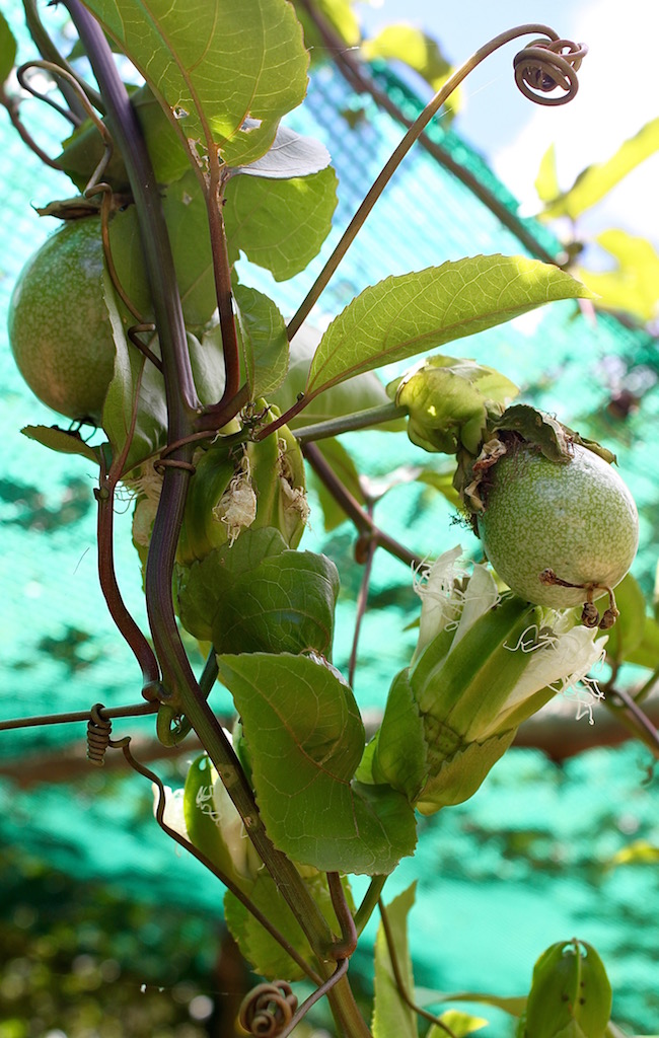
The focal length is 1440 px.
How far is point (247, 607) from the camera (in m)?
0.364
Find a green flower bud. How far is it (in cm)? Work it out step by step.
Pixel: (474, 684)
Endpoints: (399, 790), (528, 605)
Span in pixels = √((528 - 399)² + (790 - 605)²) = 226 px
Physical span ≈ 5.9 cm
Depth = focal length × physical span / span in pixels = 1440 × 5.9 / 226 = 37.6 cm
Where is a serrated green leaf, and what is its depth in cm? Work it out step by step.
Pixel: (433, 311)
Endpoints: (312, 361), (558, 268)
Span in pixels = √((558 - 312)² + (361 - 268)²) = 263 px
Physical span ≈ 6.7 cm
Depth = focal length × physical span / span in pixels = 1440 × 6.7 / 263 = 36.7 cm
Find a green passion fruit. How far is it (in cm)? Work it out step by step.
Pixel: (64, 321)
Endpoints: (64, 224), (69, 418)
Span in pixels = √((69 - 64)² + (418 - 224)²) = 194 px
Physical span ≈ 5.4 cm
Depth = focal length × physical span / span in pixels = 1440 × 5.4 / 194 = 40.1 cm
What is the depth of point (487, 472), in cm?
38.1
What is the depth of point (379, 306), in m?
0.367
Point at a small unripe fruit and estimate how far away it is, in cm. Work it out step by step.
Pixel: (559, 524)
Endpoints: (492, 468), (620, 578)
Span in pixels = √((620 - 492)² + (578 - 468)²) = 169 px
Physical span ≈ 4.3 cm
Depth = focal length × physical span / span in pixels = 1440 × 4.3 / 169 = 36.6 cm
